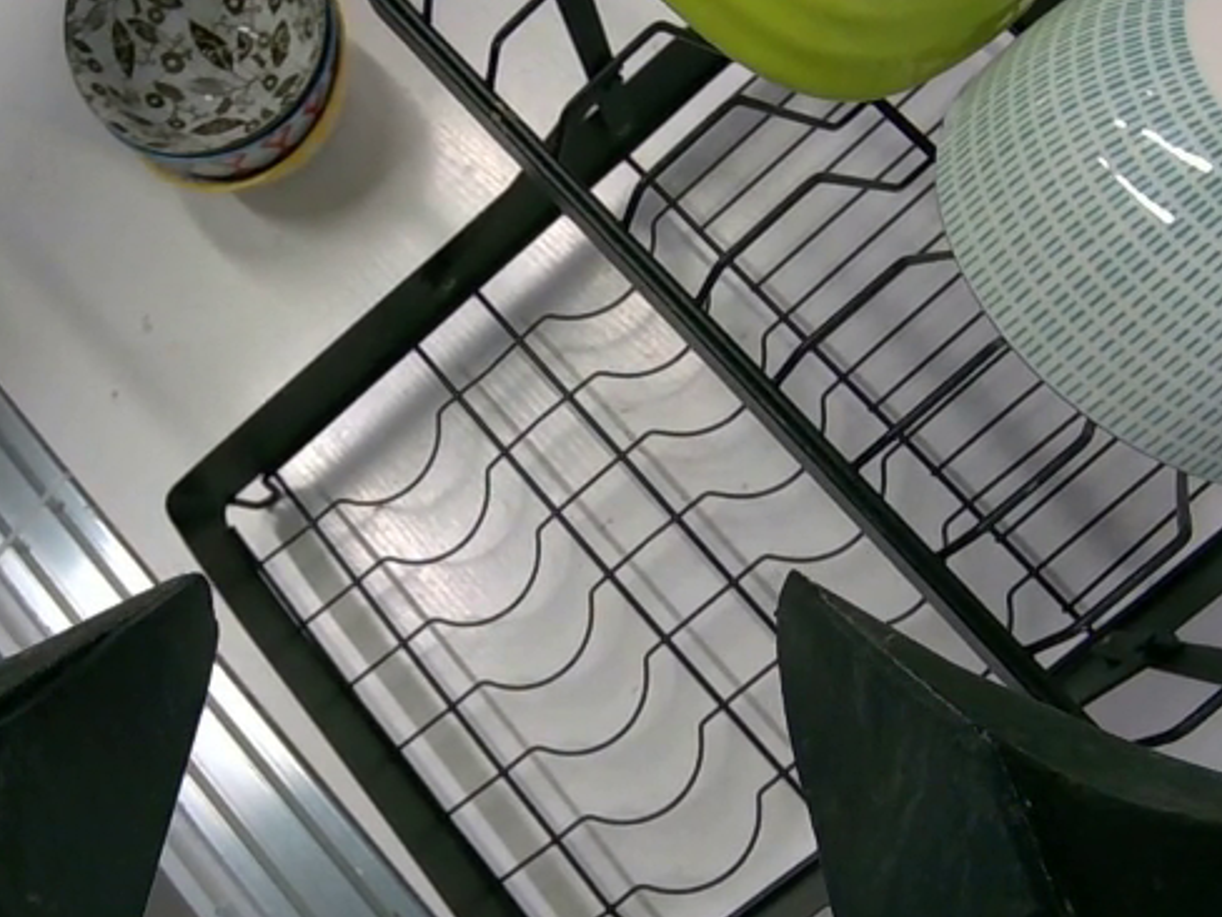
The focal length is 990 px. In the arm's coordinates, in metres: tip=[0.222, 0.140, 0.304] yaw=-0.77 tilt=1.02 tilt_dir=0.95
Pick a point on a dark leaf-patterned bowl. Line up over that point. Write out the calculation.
Dark leaf-patterned bowl: pixel (196, 6)
Where the gripper would land: (677, 604)
Error right in the picture ≈ -0.218 m
Error up in the picture ≈ 0.283 m
Picture right, in the arm's axes = (cos(yaw), sin(yaw)) = (cos(-0.77), sin(-0.77)) = (0.718, -0.696)
Picture up, in the arm's axes = (-sin(yaw), cos(yaw)) = (0.696, 0.718)
Move = error right * picture right + error up * picture up = -0.218 * (0.718, -0.696) + 0.283 * (0.696, 0.718) = (0.040, 0.355) m
Target = tip + move = (0.222, 0.140) + (0.040, 0.355) = (0.262, 0.495) m
Distance to move = sqrt(0.040^2 + 0.355^2) = 0.357 m
Lined up to begin with (within 0.02 m)? 0.357 >= 0.02, so no
